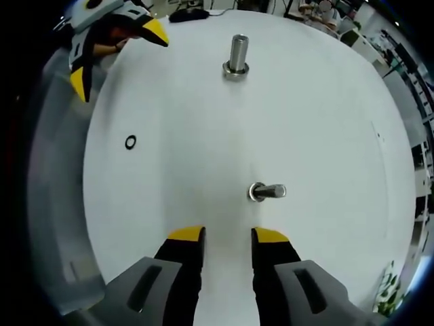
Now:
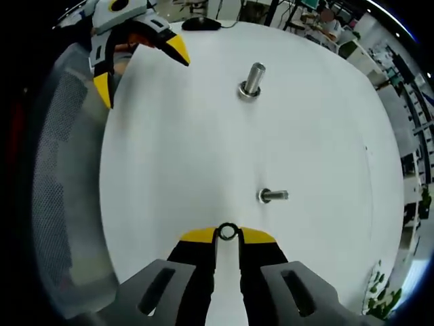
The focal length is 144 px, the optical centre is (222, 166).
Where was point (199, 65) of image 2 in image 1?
[183, 50]
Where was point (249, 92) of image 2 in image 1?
[235, 70]
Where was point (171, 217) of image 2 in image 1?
[149, 216]
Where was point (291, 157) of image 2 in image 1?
[291, 142]
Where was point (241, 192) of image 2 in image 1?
[228, 187]
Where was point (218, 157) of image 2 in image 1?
[199, 146]
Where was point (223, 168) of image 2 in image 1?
[205, 158]
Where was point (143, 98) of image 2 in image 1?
[125, 92]
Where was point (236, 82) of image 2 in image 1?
[221, 62]
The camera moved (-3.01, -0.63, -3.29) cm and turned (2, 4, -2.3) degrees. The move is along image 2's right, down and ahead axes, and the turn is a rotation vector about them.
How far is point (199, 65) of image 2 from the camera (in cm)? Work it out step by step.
Match in image 1: (183, 50)
Lens distortion: too large to triangulate
Depth by eye ≈ 22.3 cm
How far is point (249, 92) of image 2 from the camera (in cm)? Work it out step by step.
Match in image 1: (235, 70)
Lens distortion: too large to triangulate
Depth by eye ≈ 19.7 cm
